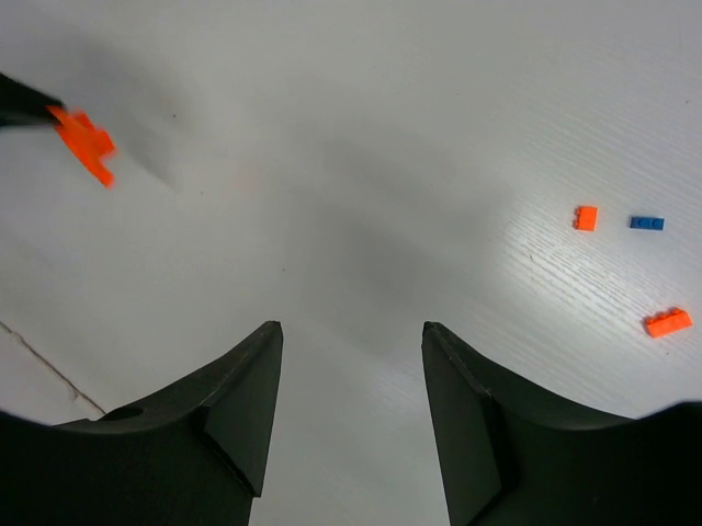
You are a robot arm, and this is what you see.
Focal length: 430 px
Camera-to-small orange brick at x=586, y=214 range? 11 inches
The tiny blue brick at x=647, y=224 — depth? 11 inches
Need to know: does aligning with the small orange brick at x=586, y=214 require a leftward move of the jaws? No
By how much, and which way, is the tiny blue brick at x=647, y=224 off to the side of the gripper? 7 inches right
